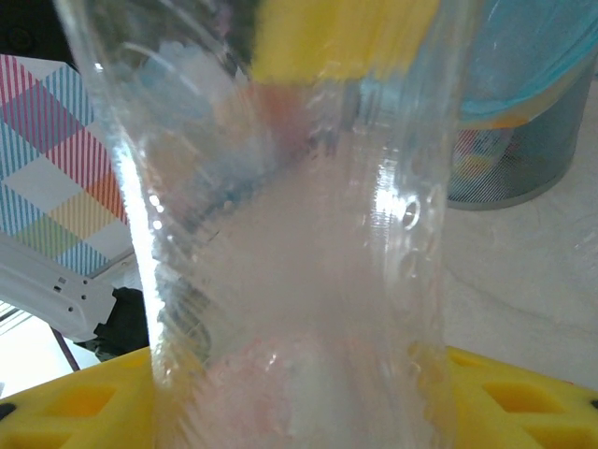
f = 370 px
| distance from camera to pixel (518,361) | 0.36 m |
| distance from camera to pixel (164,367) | 0.08 m |
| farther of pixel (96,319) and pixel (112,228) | pixel (112,228) |
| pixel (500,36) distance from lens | 0.29 m |
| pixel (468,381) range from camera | 0.07 m |
